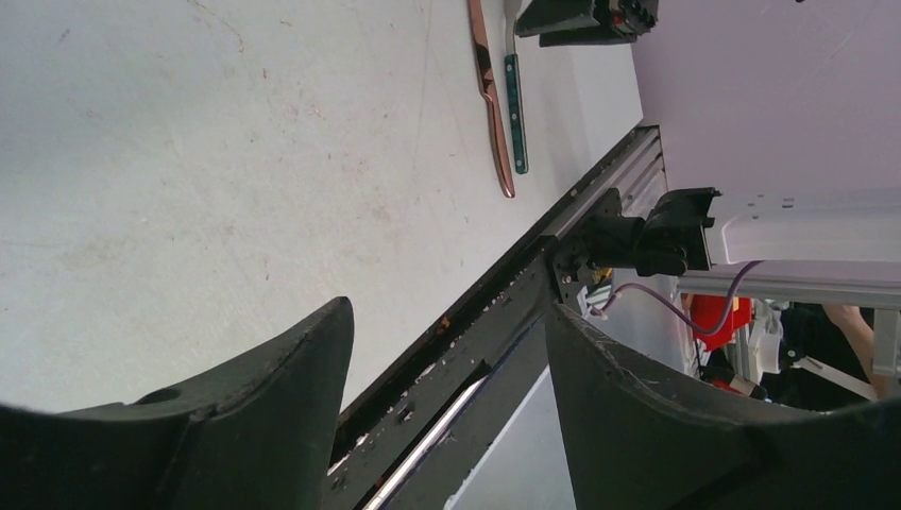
**Question:** fingertips to the knife at 477,34 under 25 inches? Return a boolean.
**Answer:** true

